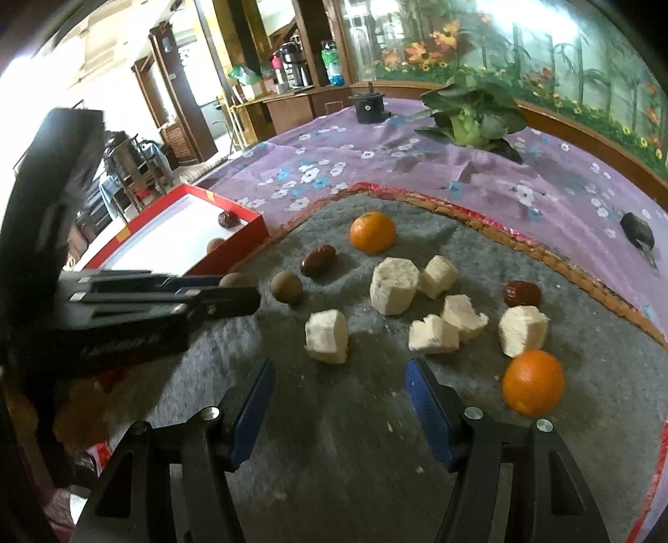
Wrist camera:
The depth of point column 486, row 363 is 12.5 cm.
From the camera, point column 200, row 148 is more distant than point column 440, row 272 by 266.2 cm.
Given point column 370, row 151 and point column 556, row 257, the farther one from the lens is point column 370, row 151.
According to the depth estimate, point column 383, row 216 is 17.7 cm from the camera.
